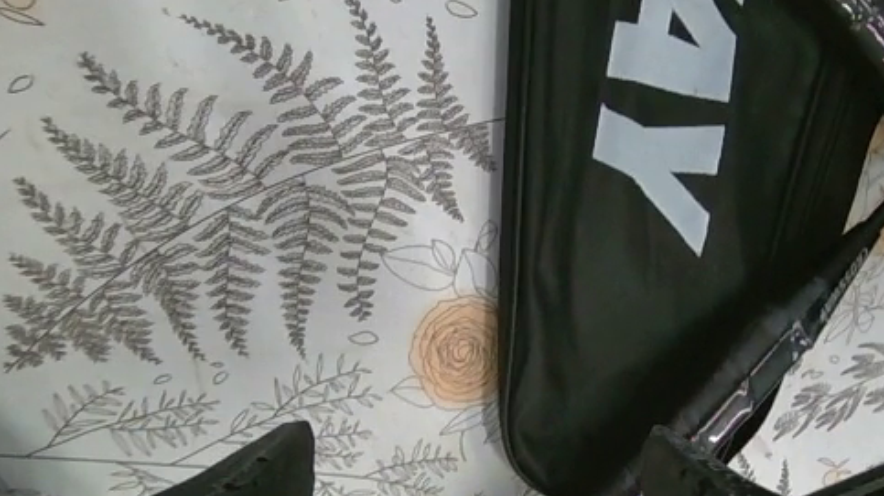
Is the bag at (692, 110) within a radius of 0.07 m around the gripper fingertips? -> nope
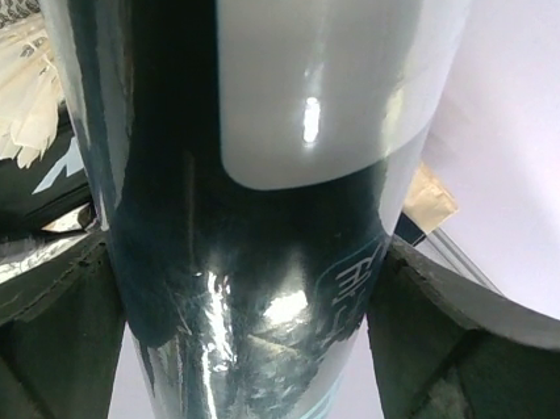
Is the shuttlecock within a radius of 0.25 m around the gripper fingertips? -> yep
